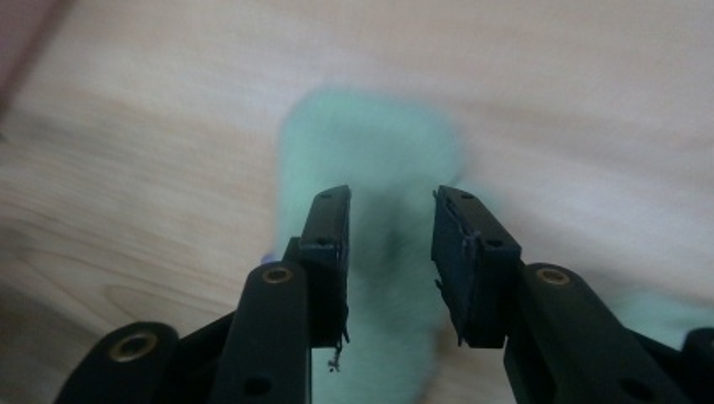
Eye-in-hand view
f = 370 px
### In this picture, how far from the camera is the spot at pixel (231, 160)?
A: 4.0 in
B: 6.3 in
B

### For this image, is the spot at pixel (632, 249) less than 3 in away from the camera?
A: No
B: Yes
A

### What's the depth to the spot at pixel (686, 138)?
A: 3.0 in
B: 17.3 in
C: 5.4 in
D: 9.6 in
C

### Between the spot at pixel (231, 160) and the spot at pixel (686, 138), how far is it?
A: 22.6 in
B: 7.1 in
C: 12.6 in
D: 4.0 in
B

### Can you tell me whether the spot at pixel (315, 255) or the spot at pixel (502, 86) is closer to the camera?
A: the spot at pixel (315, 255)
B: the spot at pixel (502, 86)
A

